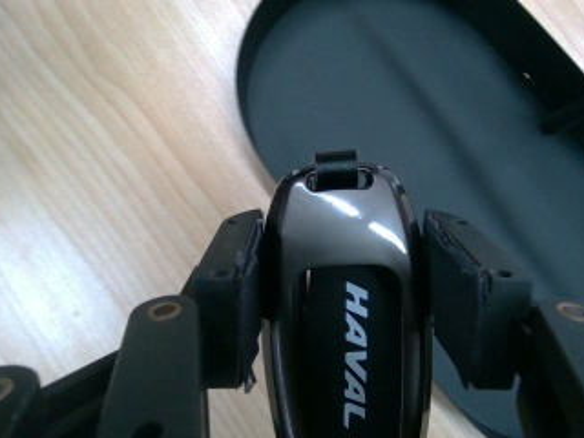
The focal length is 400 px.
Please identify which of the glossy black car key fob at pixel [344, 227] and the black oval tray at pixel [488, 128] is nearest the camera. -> The glossy black car key fob.
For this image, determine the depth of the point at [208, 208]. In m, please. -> The depth is 0.224 m.
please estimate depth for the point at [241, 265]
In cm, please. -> 7.6 cm or so.
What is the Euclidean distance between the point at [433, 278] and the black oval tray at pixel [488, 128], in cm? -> Estimated: 16.7 cm.
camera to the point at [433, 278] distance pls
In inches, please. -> Around 3.4 in.
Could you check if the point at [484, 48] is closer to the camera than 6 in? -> no
